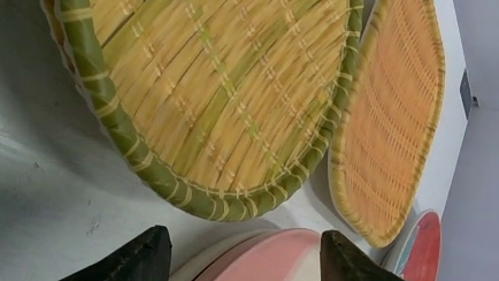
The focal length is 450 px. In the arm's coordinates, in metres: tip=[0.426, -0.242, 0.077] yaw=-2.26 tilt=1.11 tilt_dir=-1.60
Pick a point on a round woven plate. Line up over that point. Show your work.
Round woven plate: pixel (205, 24)
Spot straight below the gripper: (122, 205)
Gap right in the picture: about 0.026 m
Gap up in the picture: about 0.068 m
Picture right, in the arm's axes = (cos(yaw), sin(yaw)) = (cos(-2.26), sin(-2.26)) = (-0.636, -0.772)
Picture up, in the arm's axes = (-sin(yaw), cos(yaw)) = (0.772, -0.636)
Move = gap right * picture right + gap up * picture up = 0.026 * (-0.636, -0.772) + 0.068 * (0.772, -0.636) = (0.036, -0.063) m
Target = tip + move = (0.426, -0.242) + (0.036, -0.063) = (0.462, -0.305) m
Length of the move = sqrt(0.036^2 + (-0.063)^2) = 0.073 m
Lined up already (within 0.02 m)? 0.073 >= 0.02, so no
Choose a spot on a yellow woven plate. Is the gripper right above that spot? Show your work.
Yellow woven plate: pixel (384, 137)
Spot straight below the gripper: (122, 205)
Gap right in the picture: about 0.272 m
Gap up in the picture: about -0.017 m, after correcting for the viewing angle (in raw pixels, the point is above the landing spot)
Picture right, in the arm's axes = (cos(yaw), sin(yaw)) = (cos(-2.26), sin(-2.26)) = (-0.636, -0.772)
Picture up, in the arm's axes = (-sin(yaw), cos(yaw)) = (0.772, -0.636)
Move = gap right * picture right + gap up * picture up = 0.272 * (-0.636, -0.772) + (-0.017) * (0.772, -0.636) = (-0.186, -0.199) m
Target = tip + move = (0.426, -0.242) + (-0.186, -0.199) = (0.240, -0.441) m
Length of the move = sqrt((-0.186)^2 + (-0.199)^2) = 0.272 m
Lined up (within 0.02 m)? 0.272 >= 0.02, so no
